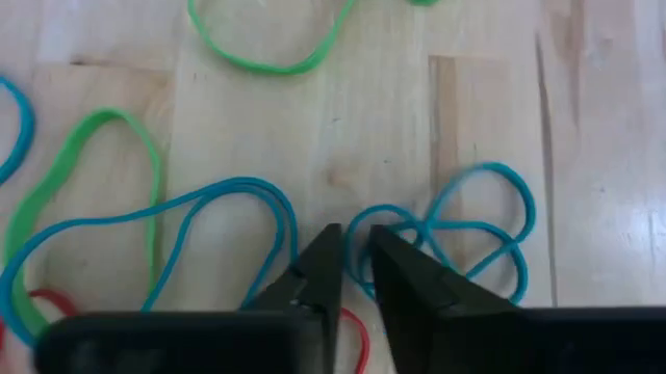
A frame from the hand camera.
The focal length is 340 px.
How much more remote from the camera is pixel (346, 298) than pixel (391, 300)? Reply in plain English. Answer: Depth-wise, pixel (346, 298) exceeds pixel (391, 300) by 24 millimetres.
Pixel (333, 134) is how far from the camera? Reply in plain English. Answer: Pixel (333, 134) appears at a camera distance of 115 millimetres.
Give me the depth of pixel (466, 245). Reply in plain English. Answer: Pixel (466, 245) appears at a camera distance of 116 millimetres.
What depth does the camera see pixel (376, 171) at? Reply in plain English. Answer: The estimated depth of pixel (376, 171) from the camera is 116 millimetres.
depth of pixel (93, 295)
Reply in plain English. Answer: Seen from the camera, pixel (93, 295) lies at a depth of 101 millimetres.
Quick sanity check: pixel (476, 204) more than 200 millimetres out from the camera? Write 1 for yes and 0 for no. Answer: 0
